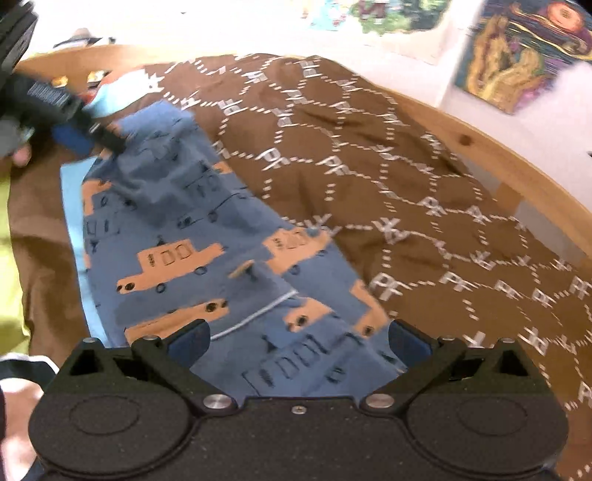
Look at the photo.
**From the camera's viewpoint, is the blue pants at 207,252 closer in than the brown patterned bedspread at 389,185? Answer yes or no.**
Yes

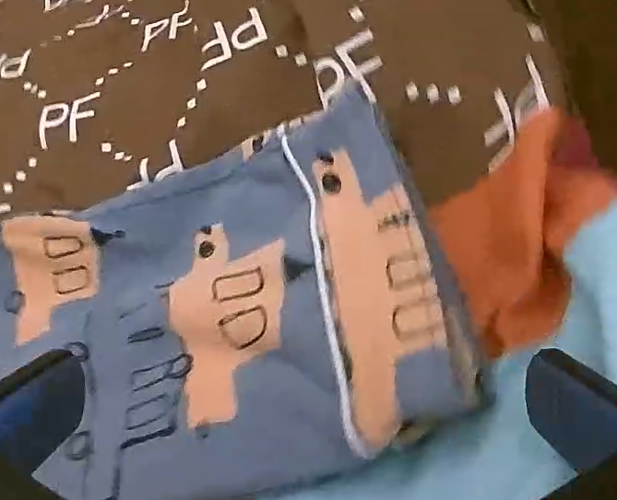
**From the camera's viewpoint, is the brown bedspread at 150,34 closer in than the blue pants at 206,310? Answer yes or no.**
No

